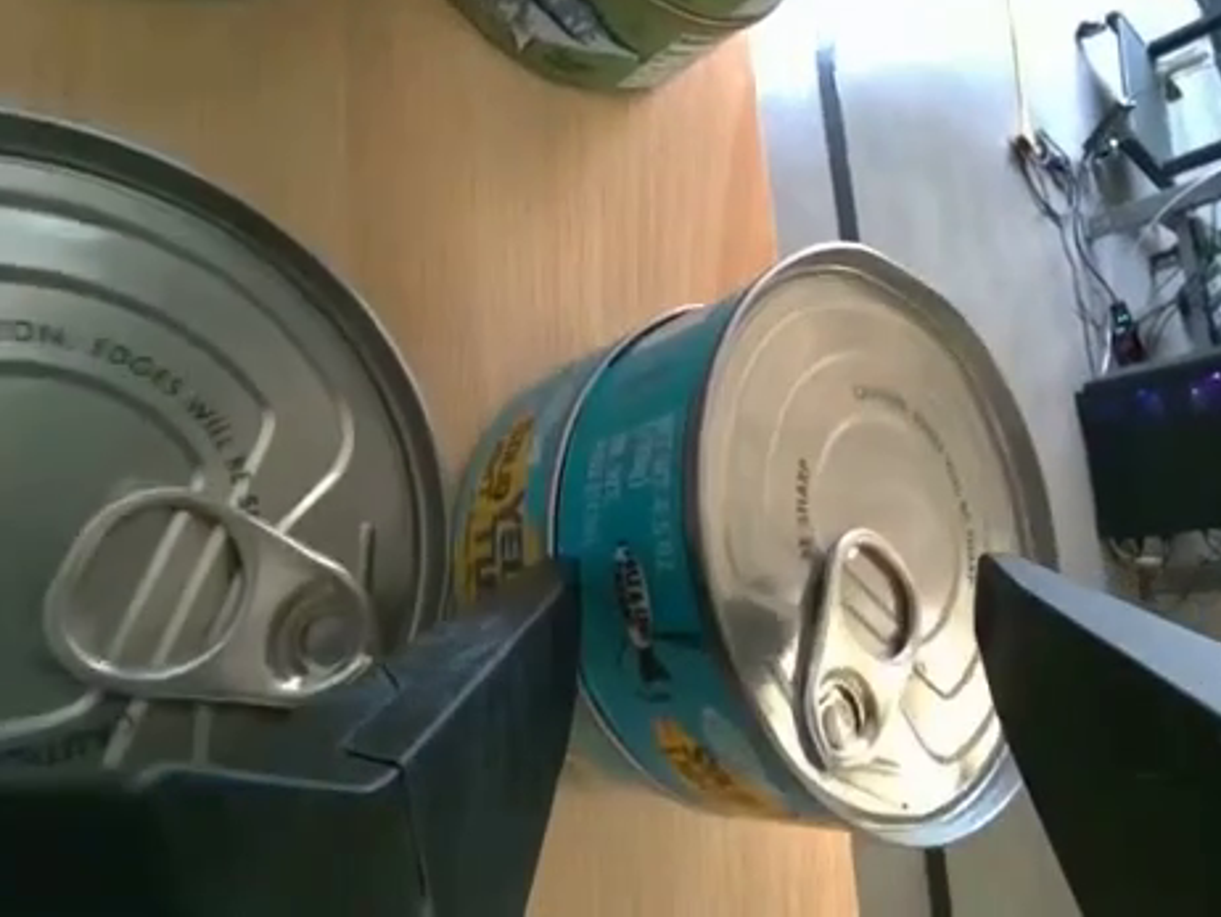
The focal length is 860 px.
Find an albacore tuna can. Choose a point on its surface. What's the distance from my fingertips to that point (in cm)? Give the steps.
Where the fingertips would meet: pixel (792, 590), depth ~ 10.9 cm
Albacore tuna can: pixel (802, 466), depth ~ 11.2 cm
Ahead = object depth - fingertip depth = 11.2 - 10.9 = 0.3 cm
Right of the fingertips ~ 0.2 cm
Down from the fingertips ~ -1.6 cm
Distance = sqrt(ahead**2 + right**2 + down**2) = sqrt(0.3**2 + 0.2**2 + (-1.6)**2) = 1.6 cm
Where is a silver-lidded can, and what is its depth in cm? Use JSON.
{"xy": [125, 371], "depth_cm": 9.0}
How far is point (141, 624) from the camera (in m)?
0.09
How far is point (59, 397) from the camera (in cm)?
8.5
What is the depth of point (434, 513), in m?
0.11
